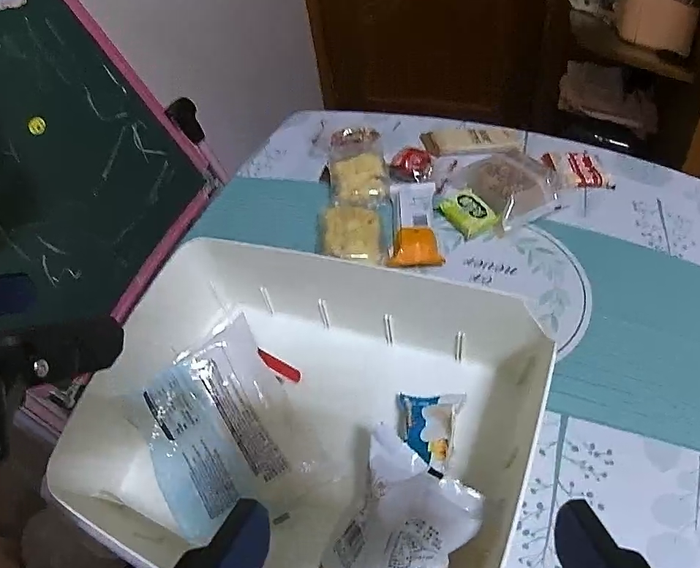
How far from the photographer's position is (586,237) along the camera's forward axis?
1.401 feet

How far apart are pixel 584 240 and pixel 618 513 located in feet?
0.929

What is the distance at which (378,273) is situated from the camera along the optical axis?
32.2 centimetres

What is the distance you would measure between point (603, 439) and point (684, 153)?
854mm

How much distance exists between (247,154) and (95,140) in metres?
0.818

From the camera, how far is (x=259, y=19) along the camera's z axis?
49.91 inches

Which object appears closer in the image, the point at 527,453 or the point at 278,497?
the point at 527,453

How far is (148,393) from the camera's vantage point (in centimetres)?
30.7

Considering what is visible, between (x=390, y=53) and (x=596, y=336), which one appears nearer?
(x=596, y=336)

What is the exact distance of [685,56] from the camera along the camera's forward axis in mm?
723

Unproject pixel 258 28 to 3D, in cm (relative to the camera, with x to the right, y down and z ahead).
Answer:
(-32.0, -85.6, 128.4)

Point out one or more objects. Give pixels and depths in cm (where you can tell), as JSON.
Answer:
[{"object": "orange packet", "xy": [413, 247], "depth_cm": 42.4}, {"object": "small blue snack", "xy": [428, 426], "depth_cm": 29.1}, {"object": "green packet", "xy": [468, 210], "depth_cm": 44.9}, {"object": "clear blue packet", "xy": [213, 430]}, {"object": "white packet", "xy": [404, 539], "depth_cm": 21.7}, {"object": "white tray", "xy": [527, 437], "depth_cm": 23.4}]

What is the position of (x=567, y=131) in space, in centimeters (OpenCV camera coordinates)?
(59.2, -46.9, 112.5)

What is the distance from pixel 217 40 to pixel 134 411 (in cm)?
118.0

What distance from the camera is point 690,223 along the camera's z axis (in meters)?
0.427

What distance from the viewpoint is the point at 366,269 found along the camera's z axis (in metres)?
0.325

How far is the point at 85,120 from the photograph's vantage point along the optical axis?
624 mm
